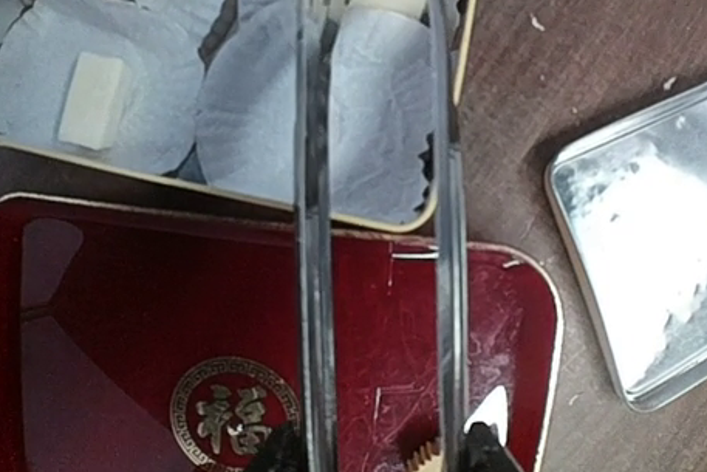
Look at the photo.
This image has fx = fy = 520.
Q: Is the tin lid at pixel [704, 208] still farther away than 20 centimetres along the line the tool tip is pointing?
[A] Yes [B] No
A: B
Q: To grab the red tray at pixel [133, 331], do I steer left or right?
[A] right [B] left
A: B
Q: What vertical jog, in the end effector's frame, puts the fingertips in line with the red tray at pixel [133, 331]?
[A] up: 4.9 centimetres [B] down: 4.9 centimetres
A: B
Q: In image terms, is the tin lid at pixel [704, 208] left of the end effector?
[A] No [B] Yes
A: A
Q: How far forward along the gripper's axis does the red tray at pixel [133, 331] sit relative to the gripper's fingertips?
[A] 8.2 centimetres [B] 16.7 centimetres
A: A
